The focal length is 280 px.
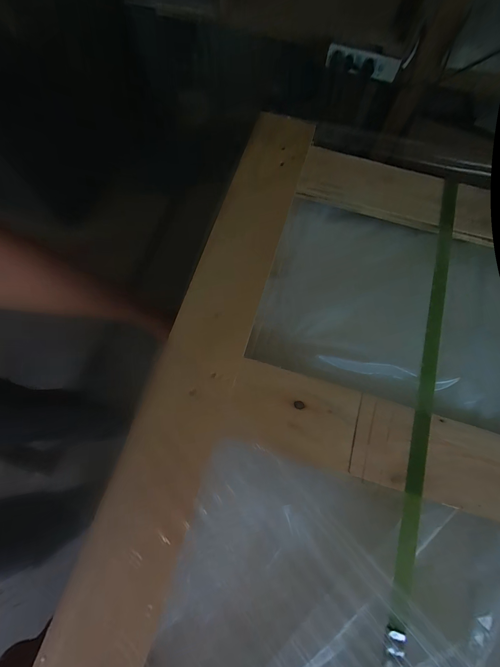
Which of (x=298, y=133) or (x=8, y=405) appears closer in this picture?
(x=298, y=133)

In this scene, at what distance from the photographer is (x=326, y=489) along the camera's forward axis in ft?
0.864

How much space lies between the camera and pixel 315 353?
305 millimetres

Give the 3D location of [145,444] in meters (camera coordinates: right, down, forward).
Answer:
(-0.096, 0.102, 0.256)

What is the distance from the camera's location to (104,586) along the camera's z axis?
0.229m

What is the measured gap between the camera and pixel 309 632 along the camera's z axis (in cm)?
23.4

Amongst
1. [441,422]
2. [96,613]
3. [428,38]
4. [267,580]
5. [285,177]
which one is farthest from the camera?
[428,38]

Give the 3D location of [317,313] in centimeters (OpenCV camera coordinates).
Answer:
(8.1, -2.4, 33.2)

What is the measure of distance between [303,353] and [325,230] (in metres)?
0.178

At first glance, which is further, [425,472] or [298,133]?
[298,133]

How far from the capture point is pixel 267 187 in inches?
13.65

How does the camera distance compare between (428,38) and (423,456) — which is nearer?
(423,456)

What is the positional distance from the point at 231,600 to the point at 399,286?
0.367 meters

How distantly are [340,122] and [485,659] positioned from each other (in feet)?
4.048

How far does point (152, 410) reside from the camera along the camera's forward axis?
0.260 metres

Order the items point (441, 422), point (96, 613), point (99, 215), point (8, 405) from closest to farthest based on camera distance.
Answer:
1. point (96, 613)
2. point (441, 422)
3. point (8, 405)
4. point (99, 215)

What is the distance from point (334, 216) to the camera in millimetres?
378

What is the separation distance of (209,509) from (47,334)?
606mm

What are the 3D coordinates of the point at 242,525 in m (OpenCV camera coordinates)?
(-0.007, 0.181, 0.262)

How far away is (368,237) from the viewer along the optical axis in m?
0.374

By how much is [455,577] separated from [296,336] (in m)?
0.263

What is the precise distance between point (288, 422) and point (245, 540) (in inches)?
4.48

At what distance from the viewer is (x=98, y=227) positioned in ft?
4.357
